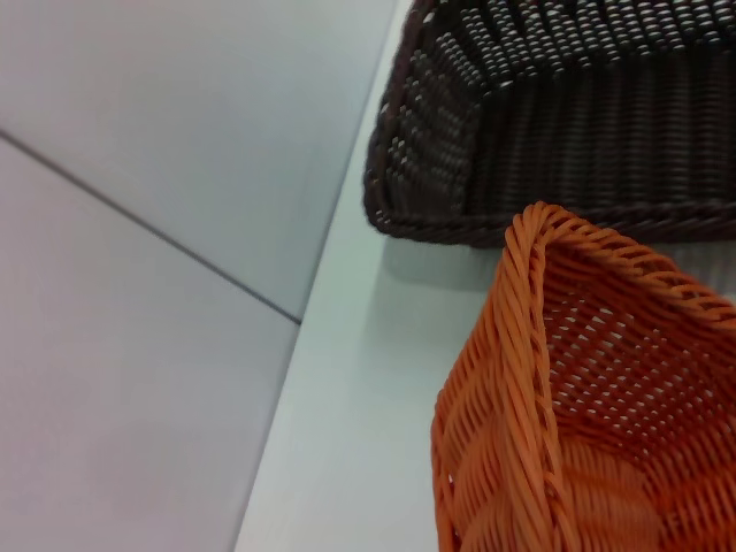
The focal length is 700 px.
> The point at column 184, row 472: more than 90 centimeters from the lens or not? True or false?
false
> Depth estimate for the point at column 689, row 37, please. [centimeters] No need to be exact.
From the lens, the point at column 689, row 37 is about 44 centimeters away.
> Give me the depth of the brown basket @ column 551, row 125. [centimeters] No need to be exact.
By my estimate, the brown basket @ column 551, row 125 is 47 centimeters from the camera.
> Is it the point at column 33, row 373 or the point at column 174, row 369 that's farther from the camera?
As for the point at column 33, row 373 and the point at column 174, row 369, the farther away is the point at column 174, row 369.
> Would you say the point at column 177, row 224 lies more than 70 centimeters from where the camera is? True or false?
false
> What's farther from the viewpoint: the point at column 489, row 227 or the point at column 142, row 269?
Between the point at column 489, row 227 and the point at column 142, row 269, the more distant from the lens is the point at column 142, row 269.
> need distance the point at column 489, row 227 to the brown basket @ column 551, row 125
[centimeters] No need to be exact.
The estimated distance from the brown basket @ column 551, row 125 to the point at column 489, row 227 is 14 centimeters.
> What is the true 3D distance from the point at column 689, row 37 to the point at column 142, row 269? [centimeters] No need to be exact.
In the real scene, the point at column 689, row 37 and the point at column 142, row 269 are separated by 37 centimeters, point to point.
